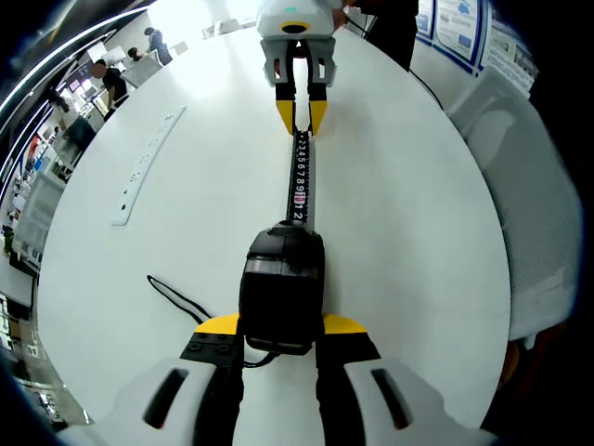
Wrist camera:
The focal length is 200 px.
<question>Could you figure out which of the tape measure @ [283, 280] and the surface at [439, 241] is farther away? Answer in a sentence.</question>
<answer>The surface at [439, 241] lies farther out.</answer>
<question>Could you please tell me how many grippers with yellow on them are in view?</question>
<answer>Two grippers</answer>
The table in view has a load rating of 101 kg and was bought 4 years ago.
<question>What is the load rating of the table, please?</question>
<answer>101 kg</answer>
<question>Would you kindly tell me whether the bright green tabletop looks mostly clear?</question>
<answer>The tabletop is actually white rather than bright green, and it is mostly clear.</answer>
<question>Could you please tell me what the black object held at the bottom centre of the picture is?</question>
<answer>It is a tape measure with its blade pulled out.</answer>
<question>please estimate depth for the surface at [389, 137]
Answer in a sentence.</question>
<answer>It's about 236 mm away.</answer>
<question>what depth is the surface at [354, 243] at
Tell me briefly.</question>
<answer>Around 180 mm.</answer>
